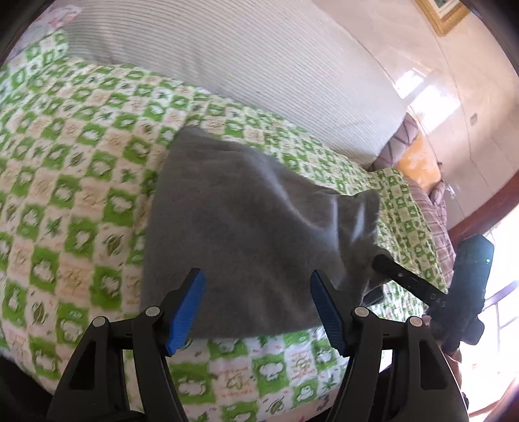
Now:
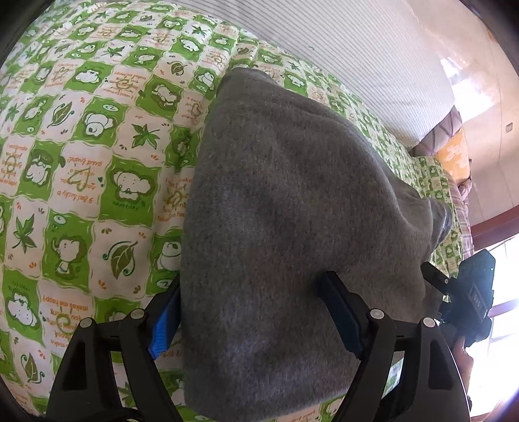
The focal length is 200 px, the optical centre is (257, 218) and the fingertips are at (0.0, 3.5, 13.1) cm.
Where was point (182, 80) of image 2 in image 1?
[151, 137]
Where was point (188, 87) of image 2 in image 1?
[155, 142]
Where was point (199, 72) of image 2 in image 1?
[163, 130]
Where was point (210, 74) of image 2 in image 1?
[171, 130]
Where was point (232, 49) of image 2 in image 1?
[188, 107]
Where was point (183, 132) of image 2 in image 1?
[152, 173]
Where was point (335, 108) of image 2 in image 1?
[269, 142]
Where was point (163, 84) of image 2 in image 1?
[139, 141]
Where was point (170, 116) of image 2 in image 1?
[144, 163]
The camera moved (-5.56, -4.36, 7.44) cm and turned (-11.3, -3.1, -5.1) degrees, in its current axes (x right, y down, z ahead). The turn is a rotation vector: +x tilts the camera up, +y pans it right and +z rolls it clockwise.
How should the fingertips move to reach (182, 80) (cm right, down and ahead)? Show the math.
Same point in image 1: (151, 137)
Lens distortion: too large to triangulate
Depth by eye ≈ 14.6 cm
Right of the camera ≈ -7.1 cm
Down from the camera ≈ -13.0 cm
From the fingertips = (right, down, depth) - fingertips = (-7.1, -13.0, 14.6) - (0.0, 3.5, 13.1) = (-7.1, -16.5, 1.5) cm
Would closing now pinch that exact spot? no
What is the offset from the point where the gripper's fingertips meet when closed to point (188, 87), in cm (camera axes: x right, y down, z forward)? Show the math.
Same point in image 1: (155, 142)
Lens distortion: too large to triangulate
Depth by eye ≈ 15.0 cm
Right of the camera ≈ -6.4 cm
Down from the camera ≈ -12.3 cm
From the fingertips = (right, down, depth) - fingertips = (-6.4, -12.3, 15.0) - (0.0, 3.5, 13.1) = (-6.4, -15.8, 1.9) cm
Would closing now pinch that exact spot? no
